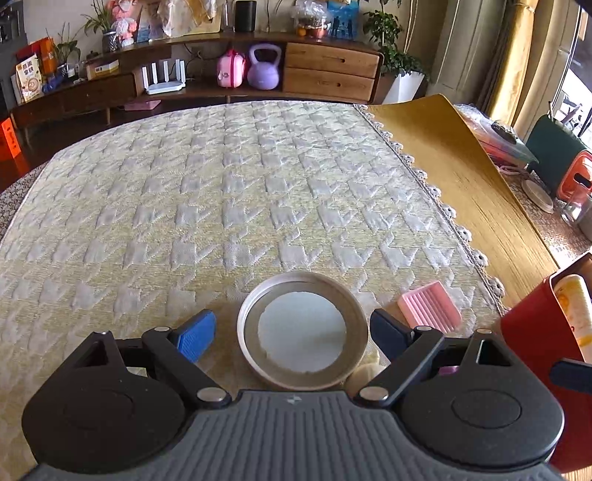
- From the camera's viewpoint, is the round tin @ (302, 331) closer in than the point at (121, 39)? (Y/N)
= Y
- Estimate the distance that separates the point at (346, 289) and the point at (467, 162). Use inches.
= 13.9
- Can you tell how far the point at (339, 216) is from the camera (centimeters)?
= 25.0
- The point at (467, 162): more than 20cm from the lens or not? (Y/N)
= Y
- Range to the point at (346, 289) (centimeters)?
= 17.0
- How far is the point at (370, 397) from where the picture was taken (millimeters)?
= 57
